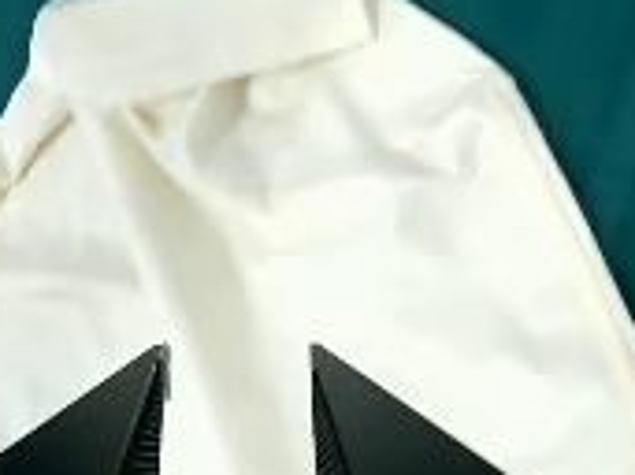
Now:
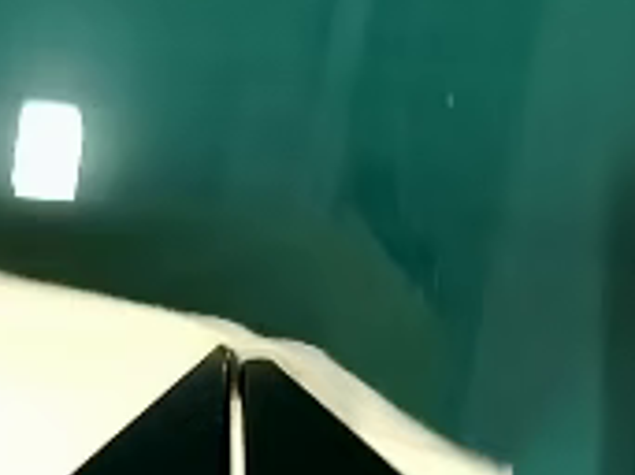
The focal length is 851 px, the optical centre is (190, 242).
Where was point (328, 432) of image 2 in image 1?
on the gripper
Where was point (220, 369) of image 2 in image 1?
on the gripper
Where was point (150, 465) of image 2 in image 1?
on the gripper
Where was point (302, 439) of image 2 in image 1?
on the gripper
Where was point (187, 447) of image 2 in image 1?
on the gripper
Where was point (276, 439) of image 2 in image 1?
on the gripper
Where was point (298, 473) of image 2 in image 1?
on the gripper
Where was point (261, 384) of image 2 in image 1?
on the gripper
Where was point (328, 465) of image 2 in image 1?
on the gripper
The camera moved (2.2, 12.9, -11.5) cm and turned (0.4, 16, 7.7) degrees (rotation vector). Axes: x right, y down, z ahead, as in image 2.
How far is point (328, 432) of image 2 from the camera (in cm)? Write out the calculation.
In image 1: it moves with the camera, so can't triangulate
Depth: about 12.4 cm
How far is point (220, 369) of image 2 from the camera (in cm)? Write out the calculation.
In image 1: it moves with the camera, so can't triangulate
Depth: about 15.8 cm
